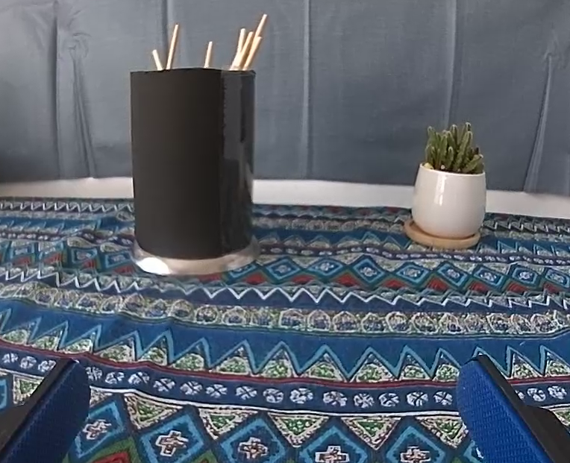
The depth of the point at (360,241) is 442mm.
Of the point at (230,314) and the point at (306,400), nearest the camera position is the point at (306,400).
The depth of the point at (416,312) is 306mm.
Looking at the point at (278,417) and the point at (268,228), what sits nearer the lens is the point at (278,417).
